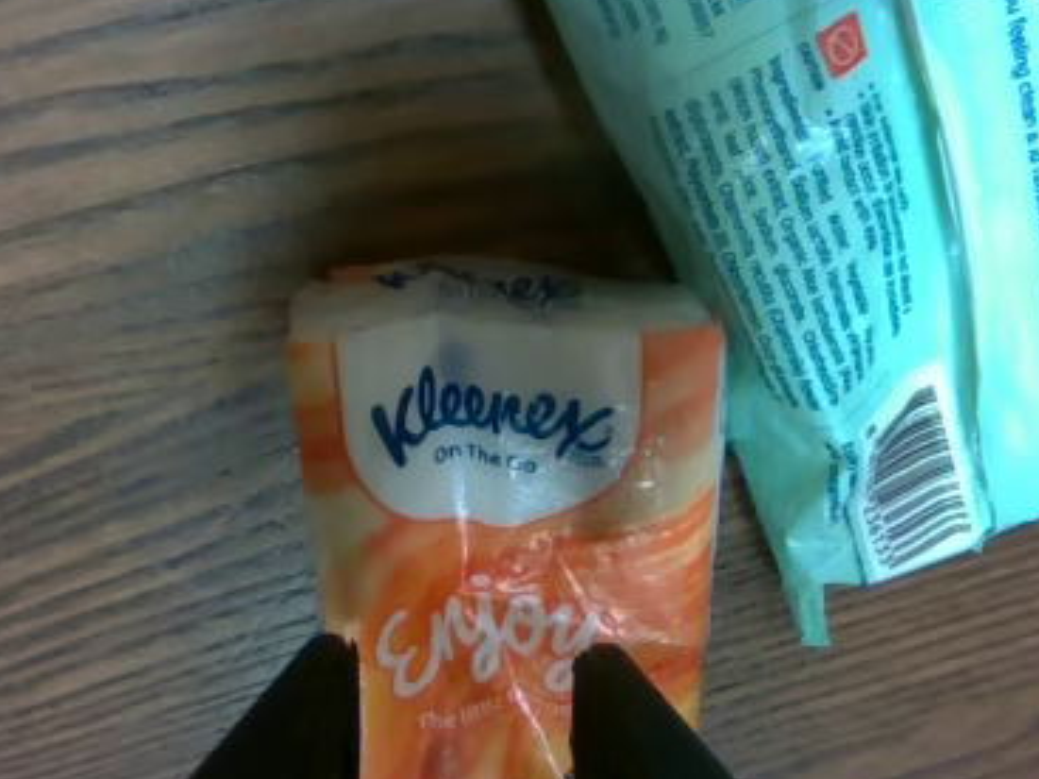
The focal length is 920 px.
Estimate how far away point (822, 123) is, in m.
0.098
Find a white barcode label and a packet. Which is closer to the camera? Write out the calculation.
White barcode label: at (921, 522), depth ≈ 12.0 cm
Packet: at (952, 55), depth ≈ 9.4 cm
Comparison: 9.4 < 12.0
Closer: packet
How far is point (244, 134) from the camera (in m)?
0.119
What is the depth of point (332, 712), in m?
0.080
